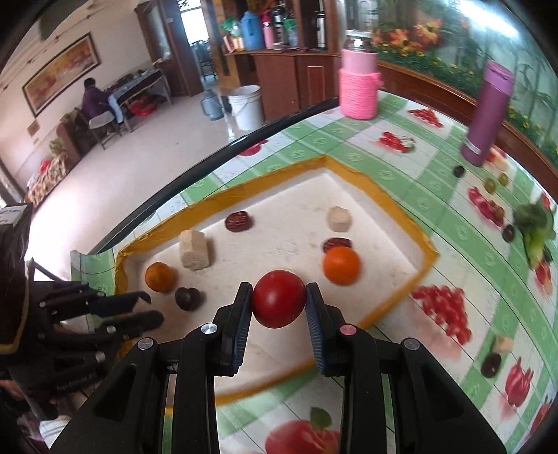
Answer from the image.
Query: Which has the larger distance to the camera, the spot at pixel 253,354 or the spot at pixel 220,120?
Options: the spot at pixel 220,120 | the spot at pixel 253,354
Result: the spot at pixel 220,120
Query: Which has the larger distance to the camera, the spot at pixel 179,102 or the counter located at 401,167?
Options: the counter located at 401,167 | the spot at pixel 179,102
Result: the spot at pixel 179,102
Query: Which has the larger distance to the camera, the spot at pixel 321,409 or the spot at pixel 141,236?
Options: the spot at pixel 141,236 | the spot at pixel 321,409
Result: the spot at pixel 141,236
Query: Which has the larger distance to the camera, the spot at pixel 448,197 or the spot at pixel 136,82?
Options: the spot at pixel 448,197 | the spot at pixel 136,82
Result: the spot at pixel 136,82
